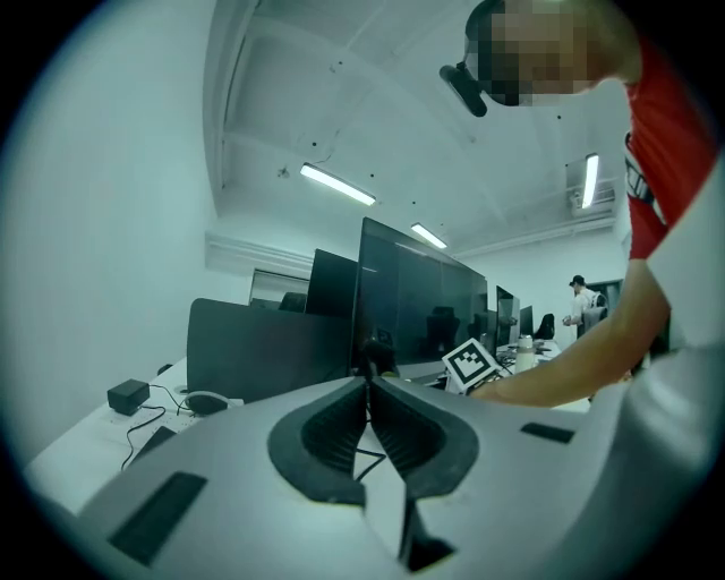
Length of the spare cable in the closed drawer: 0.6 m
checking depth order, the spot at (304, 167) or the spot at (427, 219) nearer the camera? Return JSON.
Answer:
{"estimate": "spot at (304, 167)"}
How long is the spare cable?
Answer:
0.6 m
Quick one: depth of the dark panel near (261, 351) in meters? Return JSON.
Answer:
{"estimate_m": 0.3}
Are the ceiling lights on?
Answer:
Yes, they're lit.
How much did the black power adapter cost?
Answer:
Can't tell from the photo.
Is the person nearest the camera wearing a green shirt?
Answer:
No, that person's shirt is red.
